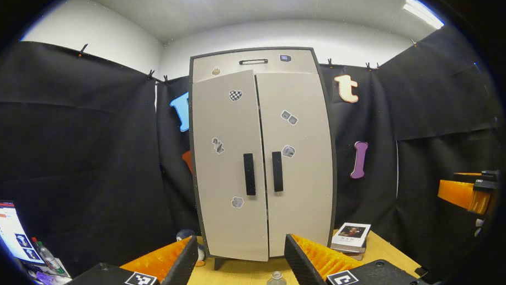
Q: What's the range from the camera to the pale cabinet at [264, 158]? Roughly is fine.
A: Estimated at 54 cm.
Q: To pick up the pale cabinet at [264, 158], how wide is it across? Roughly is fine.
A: The pale cabinet at [264, 158]: about 48 cm.
